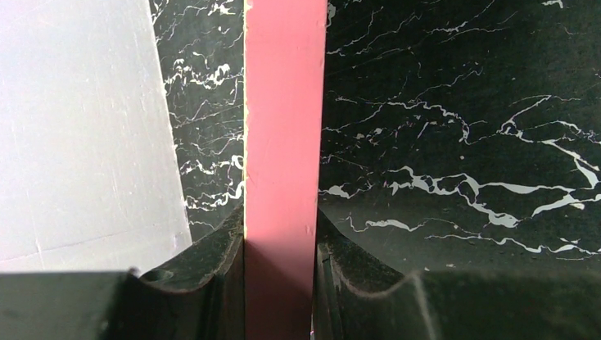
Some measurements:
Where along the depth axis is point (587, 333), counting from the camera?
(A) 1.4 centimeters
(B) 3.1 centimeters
(B) 3.1 centimeters

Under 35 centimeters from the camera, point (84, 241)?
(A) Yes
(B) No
(B) No

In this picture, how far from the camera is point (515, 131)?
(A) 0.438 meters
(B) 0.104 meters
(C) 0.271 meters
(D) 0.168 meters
(C) 0.271 meters

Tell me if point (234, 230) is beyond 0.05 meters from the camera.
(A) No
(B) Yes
(B) Yes

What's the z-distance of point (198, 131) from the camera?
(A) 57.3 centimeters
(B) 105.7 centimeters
(A) 57.3 centimeters

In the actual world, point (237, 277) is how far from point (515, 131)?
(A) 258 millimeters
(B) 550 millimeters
(A) 258 millimeters

